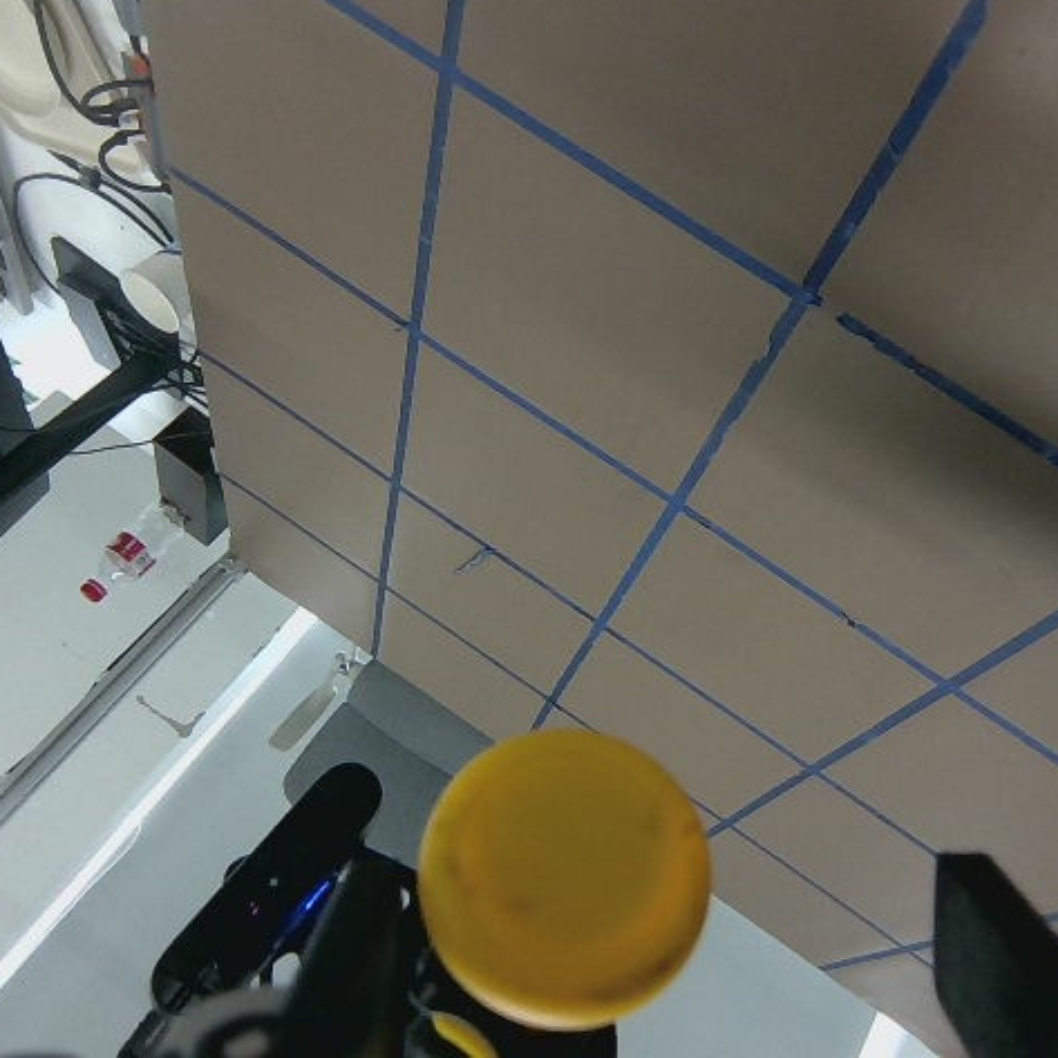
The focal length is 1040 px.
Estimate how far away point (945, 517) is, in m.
0.634
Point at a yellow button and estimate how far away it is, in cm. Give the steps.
Pixel: (564, 868)
Edge pixels: (419, 880), (707, 880)
Size in pixels = 707 - 419 = 288 px
Physical size ≈ 6.2 cm
Depth = focal length × physical size / size in pixels = 1040 × 6.2 / 288 = 22.4 cm
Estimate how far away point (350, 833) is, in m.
0.304
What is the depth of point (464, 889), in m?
0.207
